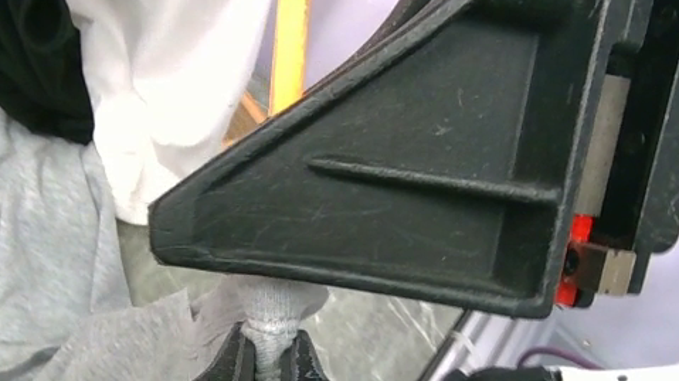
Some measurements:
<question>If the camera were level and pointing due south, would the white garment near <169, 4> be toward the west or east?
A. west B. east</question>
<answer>B</answer>
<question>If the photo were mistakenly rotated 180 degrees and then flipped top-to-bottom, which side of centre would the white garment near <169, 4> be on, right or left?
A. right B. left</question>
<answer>A</answer>
